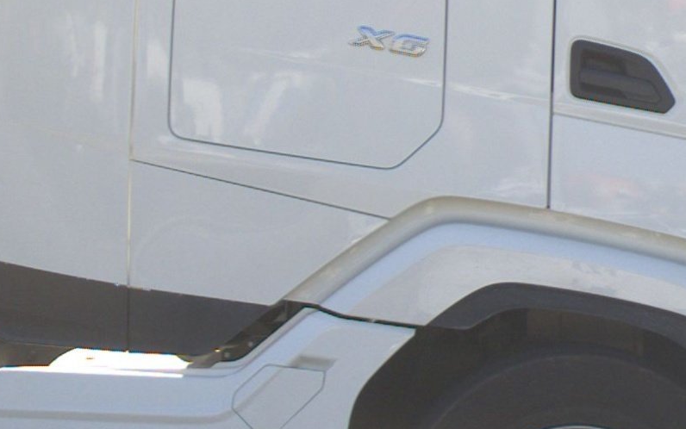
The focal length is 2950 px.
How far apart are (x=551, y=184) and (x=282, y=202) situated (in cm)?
70

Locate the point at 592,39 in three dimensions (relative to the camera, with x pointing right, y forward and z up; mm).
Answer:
(638, 7525, 445)

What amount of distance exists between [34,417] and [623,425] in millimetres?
1675

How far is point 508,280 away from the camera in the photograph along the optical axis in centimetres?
757

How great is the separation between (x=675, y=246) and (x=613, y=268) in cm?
17

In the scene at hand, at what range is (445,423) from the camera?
758 cm

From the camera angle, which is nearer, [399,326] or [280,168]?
[280,168]

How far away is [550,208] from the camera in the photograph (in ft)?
24.8

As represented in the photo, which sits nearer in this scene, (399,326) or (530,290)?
(530,290)

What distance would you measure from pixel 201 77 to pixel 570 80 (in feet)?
3.14

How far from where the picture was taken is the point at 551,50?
7.51 m

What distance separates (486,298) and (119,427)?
101 cm

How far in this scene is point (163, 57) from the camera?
301 inches

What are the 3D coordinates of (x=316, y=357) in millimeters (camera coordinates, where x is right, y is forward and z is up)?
(-74, 8389, -402)

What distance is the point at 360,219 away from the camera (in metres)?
7.73

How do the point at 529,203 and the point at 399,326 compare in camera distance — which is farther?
the point at 399,326

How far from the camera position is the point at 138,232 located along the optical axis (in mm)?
7715

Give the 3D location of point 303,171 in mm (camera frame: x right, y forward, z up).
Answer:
(-101, 7614, 109)

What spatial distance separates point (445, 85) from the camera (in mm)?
7582

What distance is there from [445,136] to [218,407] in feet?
2.98

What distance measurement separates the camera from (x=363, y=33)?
7578 mm
